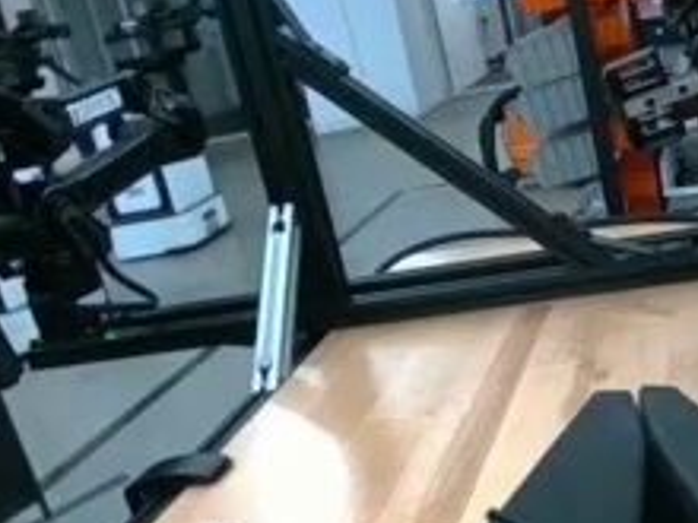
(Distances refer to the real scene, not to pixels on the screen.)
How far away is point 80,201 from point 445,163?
320mm

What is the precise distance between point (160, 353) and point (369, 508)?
0.442 metres

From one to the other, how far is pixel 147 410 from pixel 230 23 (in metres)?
2.697

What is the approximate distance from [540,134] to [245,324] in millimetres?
2076

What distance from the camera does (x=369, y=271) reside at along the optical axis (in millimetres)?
912

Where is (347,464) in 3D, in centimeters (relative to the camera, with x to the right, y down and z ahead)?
(0.2, 11.5, 59.1)

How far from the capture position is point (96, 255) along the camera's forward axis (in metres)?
0.931

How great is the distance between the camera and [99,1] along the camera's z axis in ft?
16.400

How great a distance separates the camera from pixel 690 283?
718 mm

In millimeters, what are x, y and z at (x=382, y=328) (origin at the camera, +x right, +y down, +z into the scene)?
(29, 52, 811)

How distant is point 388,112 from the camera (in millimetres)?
776

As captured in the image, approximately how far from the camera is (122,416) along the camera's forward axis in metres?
3.310

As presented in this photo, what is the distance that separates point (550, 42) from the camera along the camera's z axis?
104.05 inches

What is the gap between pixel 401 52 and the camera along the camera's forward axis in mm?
5067

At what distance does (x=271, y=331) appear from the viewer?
773mm

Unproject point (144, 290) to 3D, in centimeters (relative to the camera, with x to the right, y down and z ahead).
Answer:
(-17.7, 2.5, 96.5)
